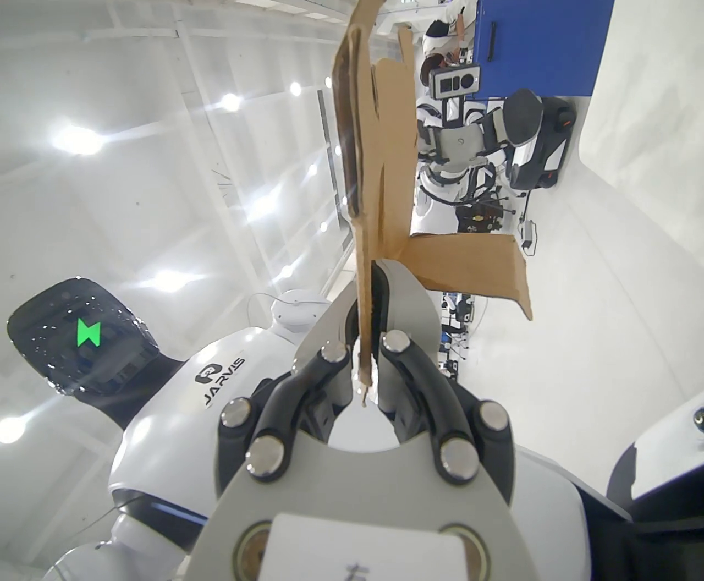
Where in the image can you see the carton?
[380,164]

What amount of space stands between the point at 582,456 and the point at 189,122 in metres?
5.774

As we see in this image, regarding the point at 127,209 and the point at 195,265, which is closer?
the point at 127,209

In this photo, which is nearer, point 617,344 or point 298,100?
point 617,344

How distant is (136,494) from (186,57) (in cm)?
558.5

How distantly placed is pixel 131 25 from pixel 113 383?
5110 millimetres

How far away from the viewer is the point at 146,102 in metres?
3.384

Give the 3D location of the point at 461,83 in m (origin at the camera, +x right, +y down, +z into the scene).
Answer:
(0.132, -0.263, 0.354)

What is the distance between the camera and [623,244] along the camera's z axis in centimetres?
122.8

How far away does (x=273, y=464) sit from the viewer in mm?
56

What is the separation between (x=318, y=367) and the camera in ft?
0.269

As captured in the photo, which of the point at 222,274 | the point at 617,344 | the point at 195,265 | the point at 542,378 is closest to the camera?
the point at 617,344

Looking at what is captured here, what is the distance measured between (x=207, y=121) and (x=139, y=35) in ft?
4.440

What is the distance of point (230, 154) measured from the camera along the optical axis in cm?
462.9

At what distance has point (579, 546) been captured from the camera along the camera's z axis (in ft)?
0.944

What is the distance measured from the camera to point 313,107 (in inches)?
246.94

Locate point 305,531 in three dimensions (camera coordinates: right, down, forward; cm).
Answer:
(-1.2, 5.1, 4.9)

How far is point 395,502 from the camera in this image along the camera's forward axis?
5.4cm
